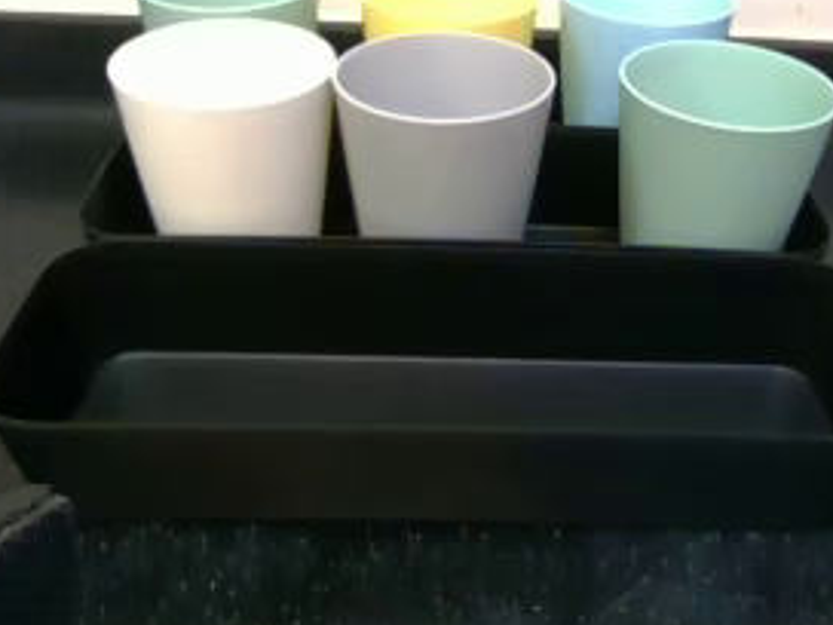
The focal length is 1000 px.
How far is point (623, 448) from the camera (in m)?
0.277
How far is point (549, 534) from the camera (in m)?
0.301
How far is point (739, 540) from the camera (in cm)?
30.3
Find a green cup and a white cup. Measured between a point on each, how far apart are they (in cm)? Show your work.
Green cup: at (687, 139), depth ≈ 33.8 cm
White cup: at (218, 78), depth ≈ 37.1 cm
Gap across the image ≈ 17.1 cm
Depth gap = 37.1 - 33.8 = 3.3 cm
Distance = √(gap across the image² + depth gap²) = √(17.1² + 3.3²) = 17.4 cm
